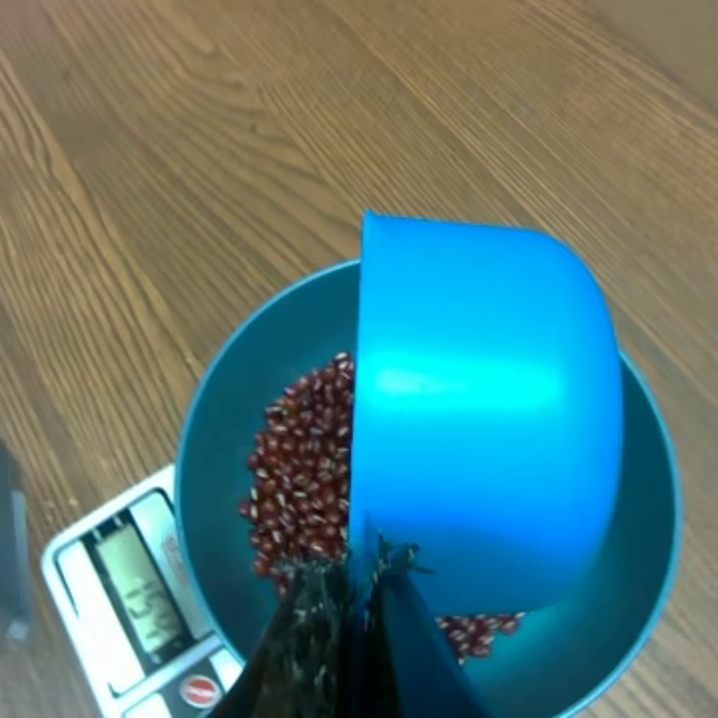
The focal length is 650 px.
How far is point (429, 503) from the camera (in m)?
0.098
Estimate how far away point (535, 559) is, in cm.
10.3
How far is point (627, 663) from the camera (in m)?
0.188
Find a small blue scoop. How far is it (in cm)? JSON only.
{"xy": [487, 415], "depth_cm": 9.7}
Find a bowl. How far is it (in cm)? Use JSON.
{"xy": [555, 665], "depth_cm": 21.5}
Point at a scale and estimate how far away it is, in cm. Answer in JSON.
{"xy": [160, 667], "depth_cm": 26.2}
